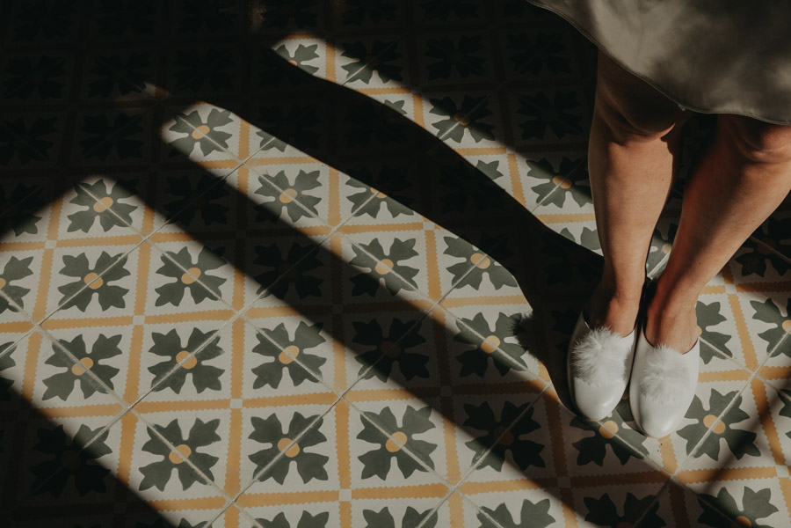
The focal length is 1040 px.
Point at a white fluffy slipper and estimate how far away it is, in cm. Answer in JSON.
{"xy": [598, 368], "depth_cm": 146.4}
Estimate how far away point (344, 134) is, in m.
1.791
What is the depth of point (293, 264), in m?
1.656
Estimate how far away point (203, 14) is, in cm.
196.1
